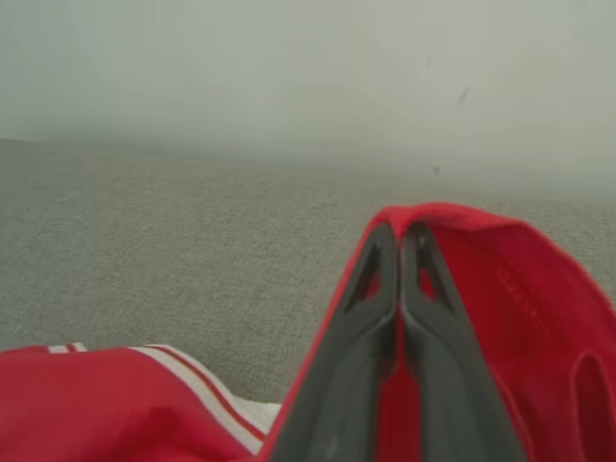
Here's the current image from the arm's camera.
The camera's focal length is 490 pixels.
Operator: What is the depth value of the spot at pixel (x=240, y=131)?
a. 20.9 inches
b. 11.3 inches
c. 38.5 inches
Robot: a
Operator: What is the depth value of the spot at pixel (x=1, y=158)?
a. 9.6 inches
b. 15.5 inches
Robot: b
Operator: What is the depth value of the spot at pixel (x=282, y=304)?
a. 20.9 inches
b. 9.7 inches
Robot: b
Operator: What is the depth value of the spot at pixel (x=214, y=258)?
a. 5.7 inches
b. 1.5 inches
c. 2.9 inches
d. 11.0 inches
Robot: d
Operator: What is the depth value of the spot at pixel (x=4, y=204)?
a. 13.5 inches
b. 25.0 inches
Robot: a
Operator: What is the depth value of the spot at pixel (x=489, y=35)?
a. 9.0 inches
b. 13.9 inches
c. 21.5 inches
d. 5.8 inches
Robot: b
